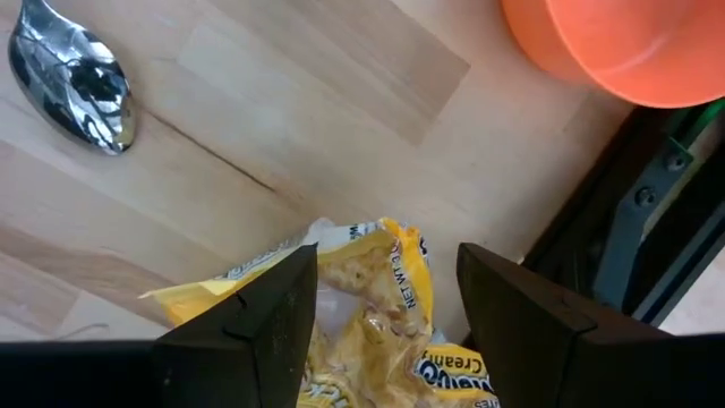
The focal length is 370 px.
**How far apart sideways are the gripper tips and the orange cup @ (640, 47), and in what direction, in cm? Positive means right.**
+12.0

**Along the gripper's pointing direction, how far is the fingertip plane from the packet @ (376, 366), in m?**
0.007

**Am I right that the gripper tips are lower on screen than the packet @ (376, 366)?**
no

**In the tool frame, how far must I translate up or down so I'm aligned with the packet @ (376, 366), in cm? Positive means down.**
+4.5

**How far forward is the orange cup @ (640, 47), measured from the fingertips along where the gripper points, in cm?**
9.0

